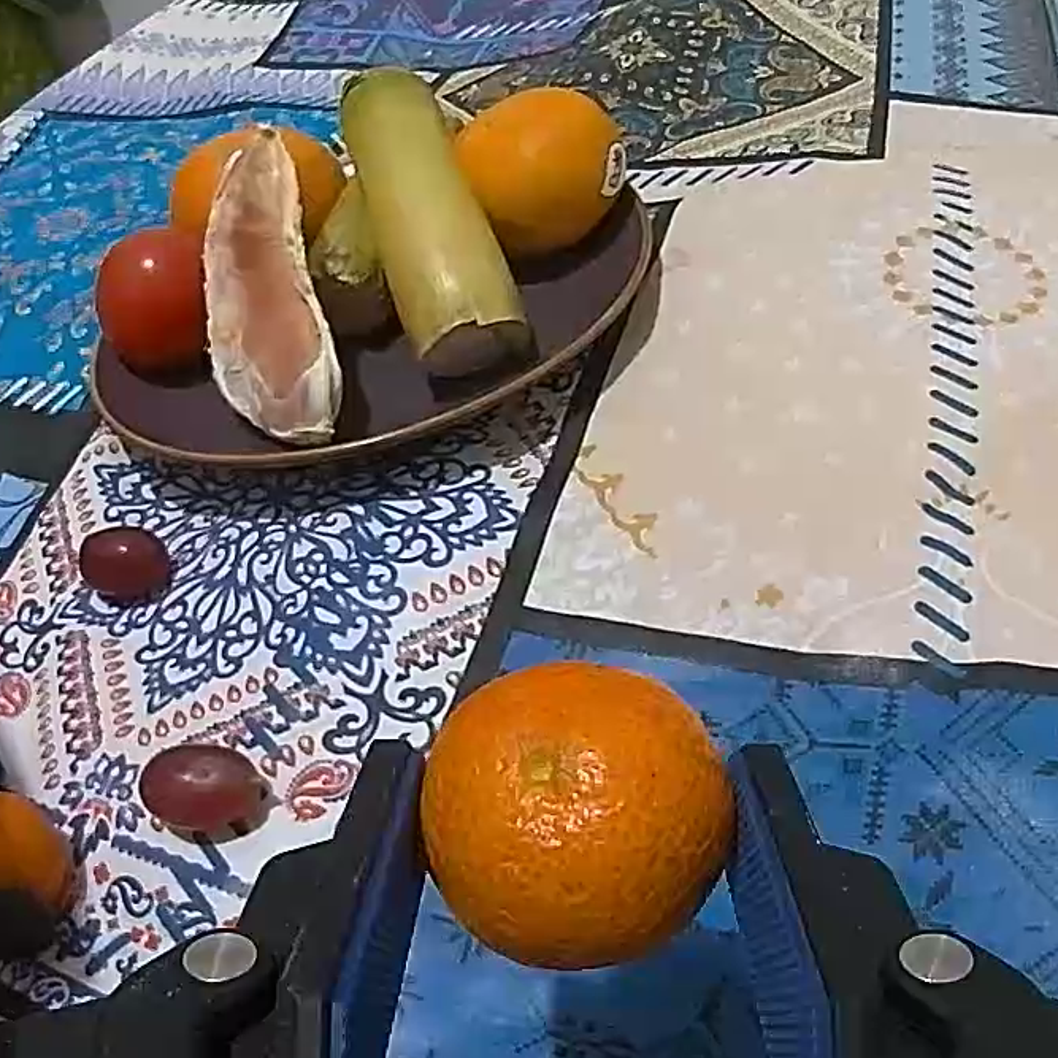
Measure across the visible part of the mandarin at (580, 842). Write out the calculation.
Real span: about 3.6 cm
Opposite edges: (558, 661), (596, 968)
Apparent span = sqrt((596 - 558)^2 + (968 - 661)^2) = 309 px
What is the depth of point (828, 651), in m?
0.217
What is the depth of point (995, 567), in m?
0.221
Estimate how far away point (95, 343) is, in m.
0.317
